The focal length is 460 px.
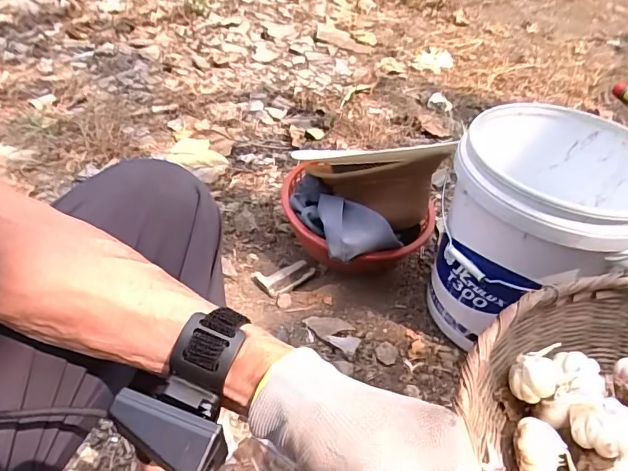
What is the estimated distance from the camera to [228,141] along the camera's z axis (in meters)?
1.285

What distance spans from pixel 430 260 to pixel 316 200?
0.319m

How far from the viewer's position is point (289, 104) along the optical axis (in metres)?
1.506

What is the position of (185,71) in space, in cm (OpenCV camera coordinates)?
(-44.0, -56.3, 158.0)

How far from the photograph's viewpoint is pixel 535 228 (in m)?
0.646

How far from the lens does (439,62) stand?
6.327 ft

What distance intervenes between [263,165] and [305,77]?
575 mm

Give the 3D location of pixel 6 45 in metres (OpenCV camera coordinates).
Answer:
(-0.985, -0.609, 1.482)

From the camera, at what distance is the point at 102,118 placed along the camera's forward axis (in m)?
1.329

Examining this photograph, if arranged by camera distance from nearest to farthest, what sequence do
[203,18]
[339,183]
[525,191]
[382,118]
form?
[525,191] → [339,183] → [382,118] → [203,18]

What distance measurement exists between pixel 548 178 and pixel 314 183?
18.37 inches

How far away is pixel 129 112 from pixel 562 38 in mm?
2032

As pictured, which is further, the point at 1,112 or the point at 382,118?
the point at 382,118

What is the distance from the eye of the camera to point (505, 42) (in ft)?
7.213

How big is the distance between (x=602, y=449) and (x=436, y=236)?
0.751 metres

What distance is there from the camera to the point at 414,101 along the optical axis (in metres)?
1.652

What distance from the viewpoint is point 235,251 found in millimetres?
1043

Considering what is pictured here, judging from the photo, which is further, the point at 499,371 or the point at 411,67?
the point at 411,67

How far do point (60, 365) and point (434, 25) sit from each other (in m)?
2.490

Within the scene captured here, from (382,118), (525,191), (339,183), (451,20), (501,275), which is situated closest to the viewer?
(525,191)

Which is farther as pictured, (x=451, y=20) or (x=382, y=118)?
(x=451, y=20)

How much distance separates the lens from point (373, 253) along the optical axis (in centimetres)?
89.0

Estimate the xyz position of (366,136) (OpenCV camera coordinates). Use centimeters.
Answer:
(16.0, -30.1, 139.6)
